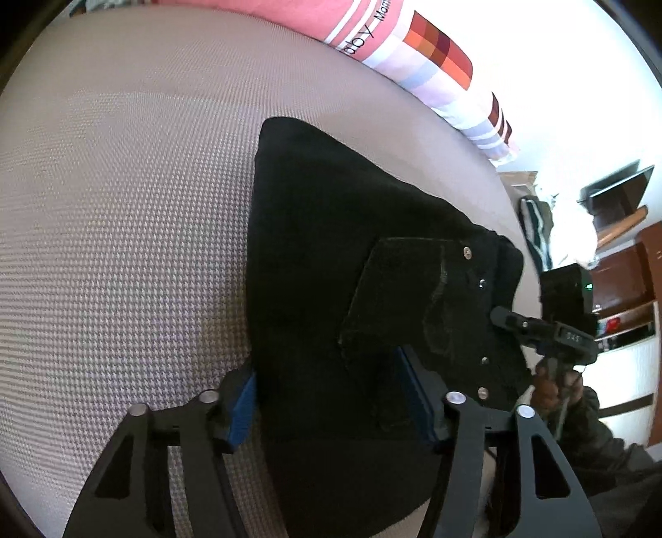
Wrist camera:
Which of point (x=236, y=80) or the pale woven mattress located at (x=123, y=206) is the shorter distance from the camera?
pale woven mattress located at (x=123, y=206)
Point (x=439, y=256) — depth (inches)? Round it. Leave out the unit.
6
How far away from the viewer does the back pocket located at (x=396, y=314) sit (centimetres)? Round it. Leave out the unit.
14
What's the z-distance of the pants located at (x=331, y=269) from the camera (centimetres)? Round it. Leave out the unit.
13
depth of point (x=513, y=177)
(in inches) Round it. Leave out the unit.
31
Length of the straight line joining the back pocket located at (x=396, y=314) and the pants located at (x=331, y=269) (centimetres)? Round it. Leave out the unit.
5
